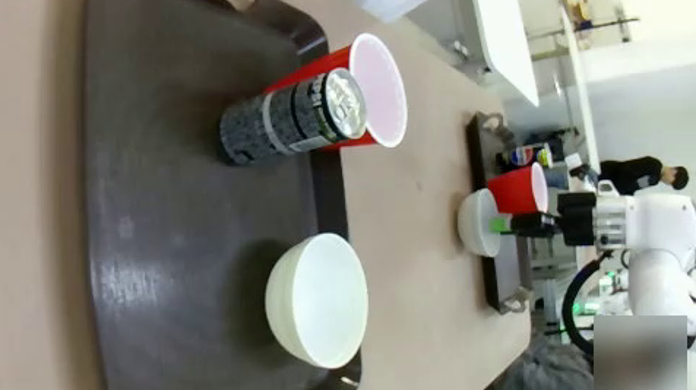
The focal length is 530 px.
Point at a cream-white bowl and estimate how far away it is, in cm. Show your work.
Pixel: (316, 287)
Edges: (316, 235), (316, 365)
Size in pixels = 365 - 235 = 130 px
Real size ~ 10.4 cm
Depth = focal length * real size / size in pixels = 530 * 10.4 / 130 = 42.4 cm
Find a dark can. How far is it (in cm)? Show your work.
Pixel: (316, 111)
Edges: (281, 88), (302, 151)
Size in pixels = sqrt((302 - 281)**2 + (151 - 88)**2) = 66 px
Real size ~ 4.8 cm
Depth = focal length * real size / size in pixels = 530 * 4.8 / 66 = 38.5 cm
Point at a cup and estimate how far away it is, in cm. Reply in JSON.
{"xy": [366, 59], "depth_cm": 50.3}
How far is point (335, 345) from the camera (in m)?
0.432
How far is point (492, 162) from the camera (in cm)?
103.2
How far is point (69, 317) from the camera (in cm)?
29.0
